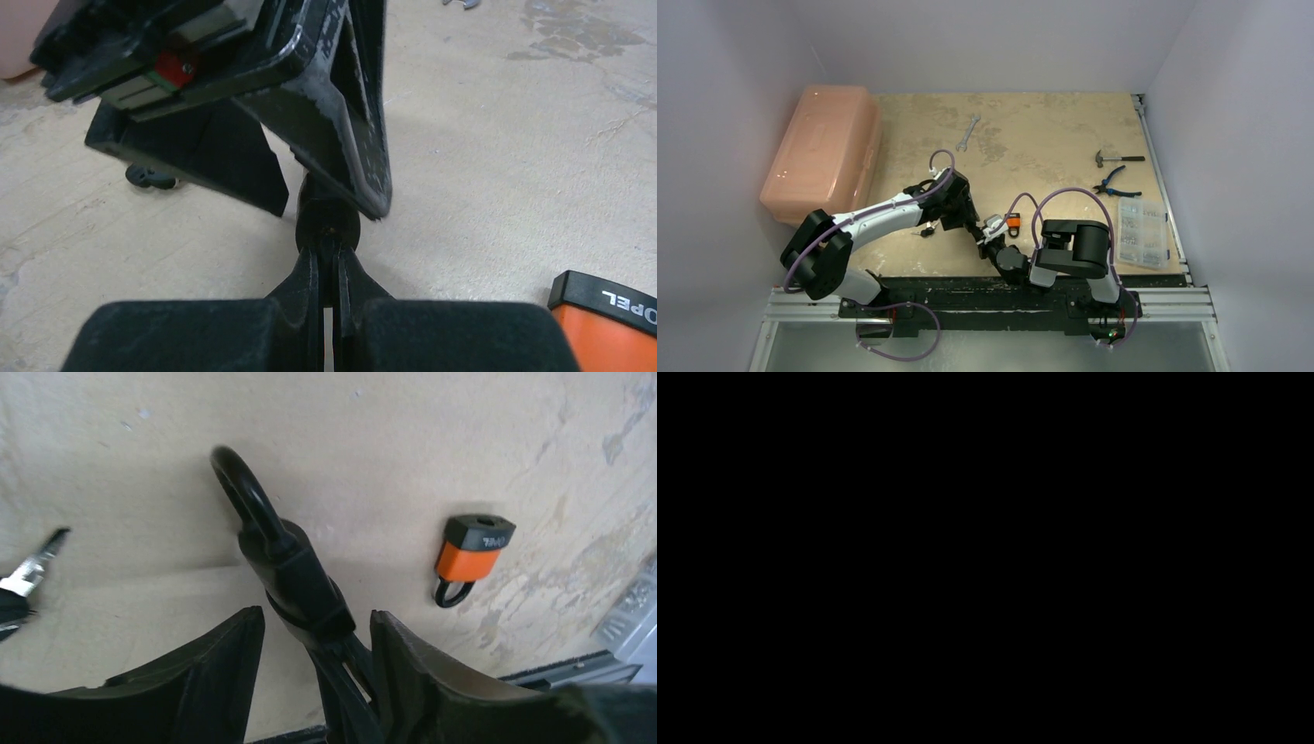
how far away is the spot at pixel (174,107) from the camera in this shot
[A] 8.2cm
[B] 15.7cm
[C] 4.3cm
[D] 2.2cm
A
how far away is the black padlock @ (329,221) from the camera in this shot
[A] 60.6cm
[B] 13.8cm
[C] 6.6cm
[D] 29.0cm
B
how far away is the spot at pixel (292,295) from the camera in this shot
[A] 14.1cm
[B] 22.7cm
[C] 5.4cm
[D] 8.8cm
D
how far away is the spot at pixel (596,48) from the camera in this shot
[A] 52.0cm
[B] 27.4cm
B
